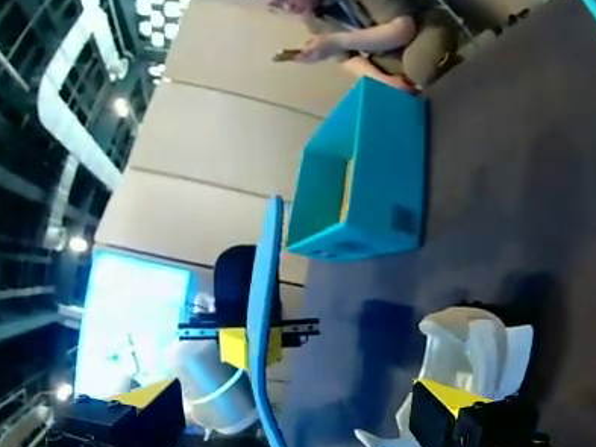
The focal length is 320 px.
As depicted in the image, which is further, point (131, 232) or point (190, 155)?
point (190, 155)

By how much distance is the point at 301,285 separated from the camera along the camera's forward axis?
2137mm

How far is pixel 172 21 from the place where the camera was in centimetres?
467.9

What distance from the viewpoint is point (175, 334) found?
1723 mm

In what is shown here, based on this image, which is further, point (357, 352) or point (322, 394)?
point (322, 394)

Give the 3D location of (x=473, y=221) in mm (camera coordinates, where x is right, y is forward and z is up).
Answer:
(241, 393, 9)

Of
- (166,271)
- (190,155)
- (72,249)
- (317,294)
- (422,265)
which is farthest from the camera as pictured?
(72,249)

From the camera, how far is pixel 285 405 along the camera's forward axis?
0.926 metres

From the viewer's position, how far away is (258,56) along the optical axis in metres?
2.381

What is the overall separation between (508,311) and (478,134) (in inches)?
10.42

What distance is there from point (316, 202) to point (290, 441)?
718mm

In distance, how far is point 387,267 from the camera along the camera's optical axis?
0.583m

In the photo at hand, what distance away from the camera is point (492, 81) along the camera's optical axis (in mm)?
396

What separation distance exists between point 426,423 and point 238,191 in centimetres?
232.4

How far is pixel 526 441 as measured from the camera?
4.6 cm

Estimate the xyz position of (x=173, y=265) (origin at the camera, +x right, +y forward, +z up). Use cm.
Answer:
(-76.0, 183.8, -24.4)

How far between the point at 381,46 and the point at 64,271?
6.907 m

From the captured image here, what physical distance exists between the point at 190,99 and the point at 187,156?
504mm

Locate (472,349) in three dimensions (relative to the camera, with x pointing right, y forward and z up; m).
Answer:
(0.156, 0.237, -0.106)

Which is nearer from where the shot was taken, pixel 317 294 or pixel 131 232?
pixel 317 294

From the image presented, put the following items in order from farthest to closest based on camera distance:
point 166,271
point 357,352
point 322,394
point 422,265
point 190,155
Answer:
point 190,155 > point 166,271 > point 322,394 > point 357,352 > point 422,265

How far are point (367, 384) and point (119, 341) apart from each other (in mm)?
1658

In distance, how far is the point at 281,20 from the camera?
2322 millimetres
